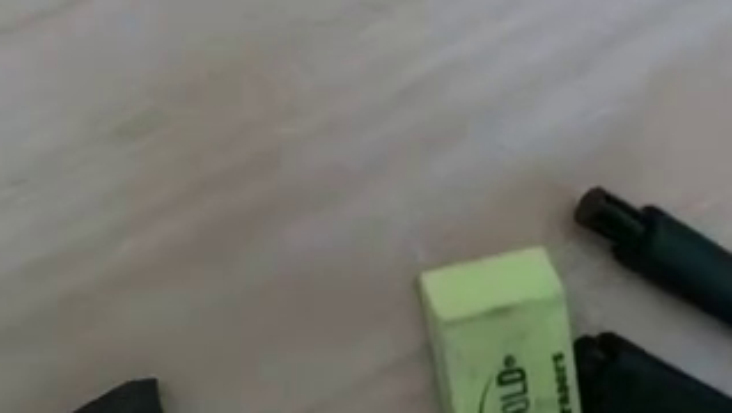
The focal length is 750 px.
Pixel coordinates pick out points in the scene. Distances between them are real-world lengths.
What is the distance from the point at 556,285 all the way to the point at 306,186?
0.039 meters

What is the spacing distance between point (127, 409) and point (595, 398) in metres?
0.070

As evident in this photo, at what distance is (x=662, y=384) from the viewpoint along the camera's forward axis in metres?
0.099

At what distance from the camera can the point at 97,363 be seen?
0.102 metres

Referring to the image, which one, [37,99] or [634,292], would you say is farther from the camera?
[634,292]

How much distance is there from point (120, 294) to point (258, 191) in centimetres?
2.4

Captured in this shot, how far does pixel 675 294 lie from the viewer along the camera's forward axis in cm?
11.9

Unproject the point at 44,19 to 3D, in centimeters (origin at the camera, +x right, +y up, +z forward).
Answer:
(-4.2, 2.4, 9.7)

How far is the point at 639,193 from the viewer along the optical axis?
119 millimetres

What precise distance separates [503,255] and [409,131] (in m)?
0.023

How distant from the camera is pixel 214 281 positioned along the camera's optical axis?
0.105 m

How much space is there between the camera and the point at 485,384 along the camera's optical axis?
0.109 metres

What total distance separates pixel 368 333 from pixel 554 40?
0.051 m

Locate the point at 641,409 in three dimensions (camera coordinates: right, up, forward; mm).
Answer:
(38, -28, 103)

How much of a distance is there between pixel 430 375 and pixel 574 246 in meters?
0.030

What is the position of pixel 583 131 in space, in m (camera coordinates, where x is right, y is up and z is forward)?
(0.033, 0.011, 0.116)

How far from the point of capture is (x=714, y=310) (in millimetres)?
118

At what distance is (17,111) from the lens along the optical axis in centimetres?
9.7

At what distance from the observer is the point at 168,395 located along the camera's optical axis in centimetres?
10.4

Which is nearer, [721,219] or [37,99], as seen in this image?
[37,99]
